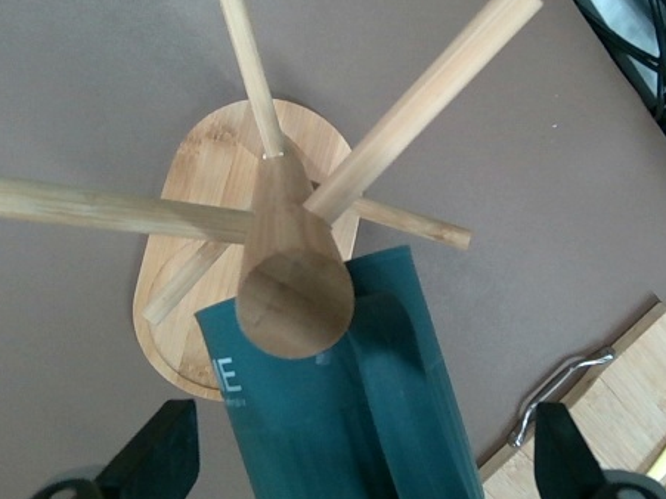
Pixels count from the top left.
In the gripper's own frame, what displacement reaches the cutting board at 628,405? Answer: 20.5 cm right; 12.7 cm down; 31.7 cm forward
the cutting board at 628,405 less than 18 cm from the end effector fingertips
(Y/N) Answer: N
